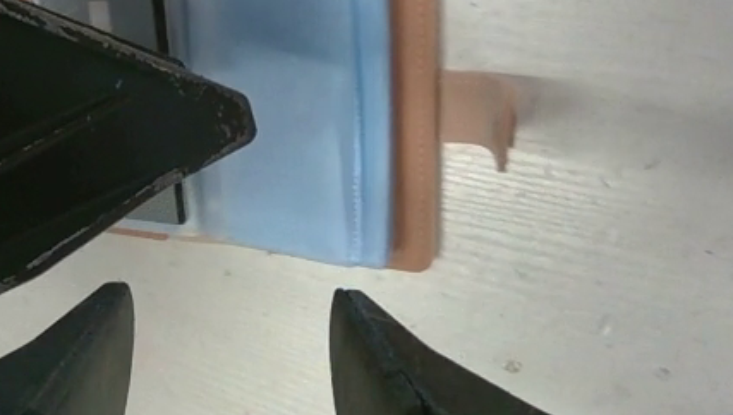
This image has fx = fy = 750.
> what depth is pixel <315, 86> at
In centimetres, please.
About 23.6cm.
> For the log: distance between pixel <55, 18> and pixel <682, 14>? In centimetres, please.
About 15.7cm.
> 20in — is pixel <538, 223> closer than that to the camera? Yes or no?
Yes.
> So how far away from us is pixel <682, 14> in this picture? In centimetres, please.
About 20.7cm.
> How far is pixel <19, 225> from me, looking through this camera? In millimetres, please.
About 152mm.
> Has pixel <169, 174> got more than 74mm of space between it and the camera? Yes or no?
Yes.
